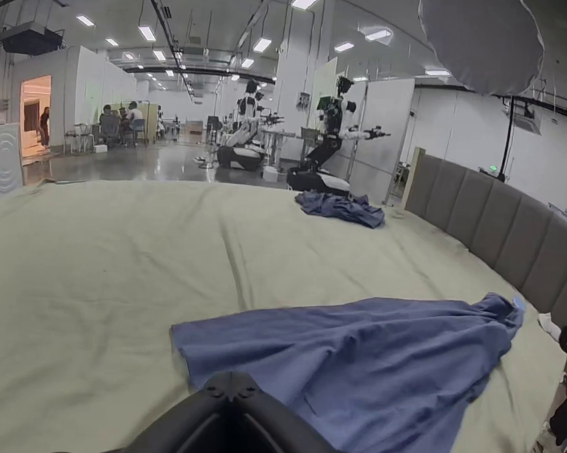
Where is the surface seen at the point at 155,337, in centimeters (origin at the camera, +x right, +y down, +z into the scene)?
(-13.9, 12.2, 22.9)

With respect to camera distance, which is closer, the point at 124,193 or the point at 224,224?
the point at 224,224

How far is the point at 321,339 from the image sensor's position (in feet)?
0.820

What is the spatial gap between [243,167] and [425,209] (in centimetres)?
336.2

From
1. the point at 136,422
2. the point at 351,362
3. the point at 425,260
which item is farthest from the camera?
the point at 425,260

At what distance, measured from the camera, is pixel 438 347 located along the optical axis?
27.7cm

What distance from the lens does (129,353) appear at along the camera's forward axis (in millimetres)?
198

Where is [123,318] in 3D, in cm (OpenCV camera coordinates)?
(-19.1, 10.8, 24.1)

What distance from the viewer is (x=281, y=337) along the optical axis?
26.0 cm

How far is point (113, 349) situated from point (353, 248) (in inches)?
22.08

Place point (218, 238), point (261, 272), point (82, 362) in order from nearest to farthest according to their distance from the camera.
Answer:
point (82, 362) → point (261, 272) → point (218, 238)

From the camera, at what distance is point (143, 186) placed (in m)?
0.800

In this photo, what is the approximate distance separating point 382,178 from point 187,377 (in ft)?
10.784

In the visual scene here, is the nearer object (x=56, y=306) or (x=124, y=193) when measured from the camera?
(x=56, y=306)

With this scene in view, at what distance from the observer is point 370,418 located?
18.8 centimetres

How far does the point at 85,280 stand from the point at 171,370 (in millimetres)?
214

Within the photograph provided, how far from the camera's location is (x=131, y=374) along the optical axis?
0.177 metres

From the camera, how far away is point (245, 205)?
75.9 cm

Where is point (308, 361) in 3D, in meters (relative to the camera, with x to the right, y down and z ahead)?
(0.029, 0.130, 0.218)

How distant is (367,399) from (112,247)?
1.533 feet

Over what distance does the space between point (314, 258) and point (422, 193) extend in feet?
3.504

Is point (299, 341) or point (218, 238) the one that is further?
point (218, 238)

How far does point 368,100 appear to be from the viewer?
10.864ft
